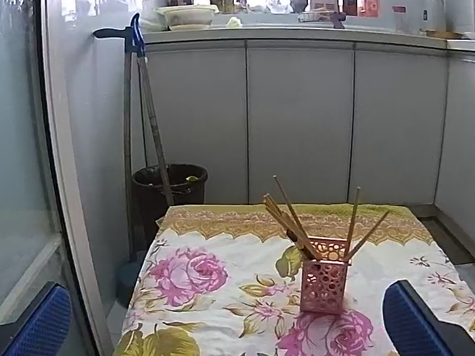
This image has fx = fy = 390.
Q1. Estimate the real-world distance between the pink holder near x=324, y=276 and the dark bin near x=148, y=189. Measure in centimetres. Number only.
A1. 77.7

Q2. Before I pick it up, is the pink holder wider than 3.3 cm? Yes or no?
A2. Yes

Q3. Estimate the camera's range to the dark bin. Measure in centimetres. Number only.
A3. 121.0

